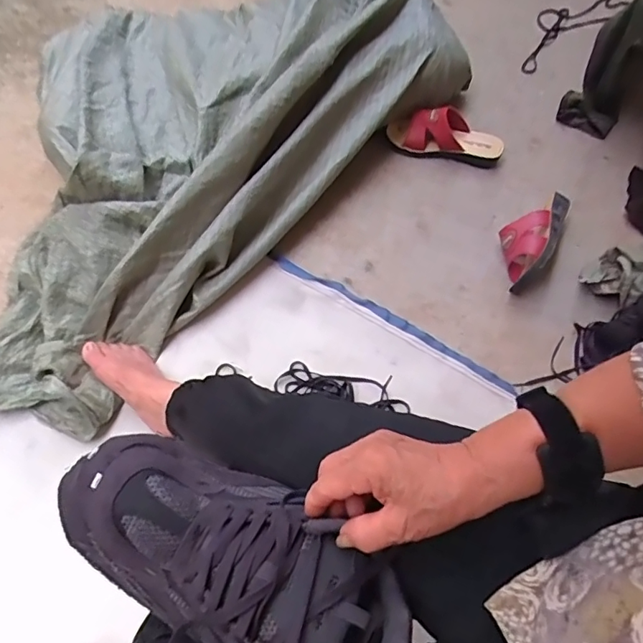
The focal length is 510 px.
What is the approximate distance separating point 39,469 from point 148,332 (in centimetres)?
25.5

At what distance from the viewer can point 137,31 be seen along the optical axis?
963 mm

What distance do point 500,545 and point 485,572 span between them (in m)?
0.025

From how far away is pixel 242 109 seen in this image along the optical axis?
3.017 feet

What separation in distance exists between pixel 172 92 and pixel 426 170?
0.514 meters

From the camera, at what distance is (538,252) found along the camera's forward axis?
2.924ft

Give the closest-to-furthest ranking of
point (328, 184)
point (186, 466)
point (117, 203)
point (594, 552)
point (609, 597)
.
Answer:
point (609, 597)
point (594, 552)
point (186, 466)
point (117, 203)
point (328, 184)

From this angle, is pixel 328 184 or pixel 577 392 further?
pixel 328 184

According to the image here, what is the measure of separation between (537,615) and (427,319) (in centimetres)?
62.1

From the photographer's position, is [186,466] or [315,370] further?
[315,370]

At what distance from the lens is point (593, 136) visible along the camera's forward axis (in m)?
1.177

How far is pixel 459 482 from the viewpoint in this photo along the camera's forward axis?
31.9 centimetres

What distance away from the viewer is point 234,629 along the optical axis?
0.327m

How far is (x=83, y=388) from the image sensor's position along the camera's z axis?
775mm

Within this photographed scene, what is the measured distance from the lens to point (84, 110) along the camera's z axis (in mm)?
814

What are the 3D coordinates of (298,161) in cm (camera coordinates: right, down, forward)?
(-4.2, -28.8, 92.5)

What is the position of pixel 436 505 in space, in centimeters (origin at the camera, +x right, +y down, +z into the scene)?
(7.1, 11.4, 31.6)

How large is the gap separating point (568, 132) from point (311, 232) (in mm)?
677

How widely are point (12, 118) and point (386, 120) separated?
0.791 metres

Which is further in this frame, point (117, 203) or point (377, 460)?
point (117, 203)

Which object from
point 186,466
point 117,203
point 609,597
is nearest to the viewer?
point 609,597

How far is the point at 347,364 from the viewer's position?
0.851 meters

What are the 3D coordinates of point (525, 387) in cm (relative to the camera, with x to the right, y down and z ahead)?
(33.8, 10.9, 85.0)
